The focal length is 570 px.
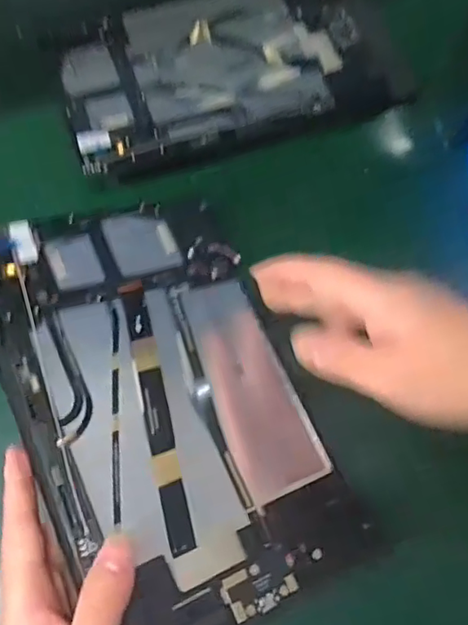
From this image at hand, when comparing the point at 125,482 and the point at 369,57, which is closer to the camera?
the point at 125,482

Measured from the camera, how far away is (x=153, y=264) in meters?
0.345

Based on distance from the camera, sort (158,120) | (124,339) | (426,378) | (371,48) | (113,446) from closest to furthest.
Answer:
(426,378)
(113,446)
(124,339)
(158,120)
(371,48)

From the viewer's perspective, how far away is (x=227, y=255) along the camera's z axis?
0.366m

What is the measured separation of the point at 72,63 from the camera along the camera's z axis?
1.437ft

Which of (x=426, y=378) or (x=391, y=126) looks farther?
(x=391, y=126)

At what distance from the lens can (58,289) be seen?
31.1 cm

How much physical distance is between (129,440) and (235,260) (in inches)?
5.45

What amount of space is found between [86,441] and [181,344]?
77 millimetres

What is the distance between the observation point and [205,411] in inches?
12.08

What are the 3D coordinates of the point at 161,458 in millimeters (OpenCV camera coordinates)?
(-38, 76, 289)

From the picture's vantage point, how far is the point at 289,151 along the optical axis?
1.402 feet

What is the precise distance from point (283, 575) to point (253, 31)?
39.9cm

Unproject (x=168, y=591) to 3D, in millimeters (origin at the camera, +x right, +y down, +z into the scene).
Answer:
(-31, 131, 258)

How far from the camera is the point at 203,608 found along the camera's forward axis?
0.261m

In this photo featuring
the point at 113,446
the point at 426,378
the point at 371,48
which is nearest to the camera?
the point at 426,378

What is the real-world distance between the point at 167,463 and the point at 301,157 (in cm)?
25.1

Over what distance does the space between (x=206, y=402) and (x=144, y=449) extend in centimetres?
4.3

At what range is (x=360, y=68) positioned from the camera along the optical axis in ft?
1.500

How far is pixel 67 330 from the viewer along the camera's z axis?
0.302m

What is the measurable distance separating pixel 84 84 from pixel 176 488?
311 mm

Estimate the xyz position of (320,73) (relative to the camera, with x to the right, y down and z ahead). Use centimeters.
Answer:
(6.7, -18.5, 45.1)

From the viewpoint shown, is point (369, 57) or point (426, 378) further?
point (369, 57)
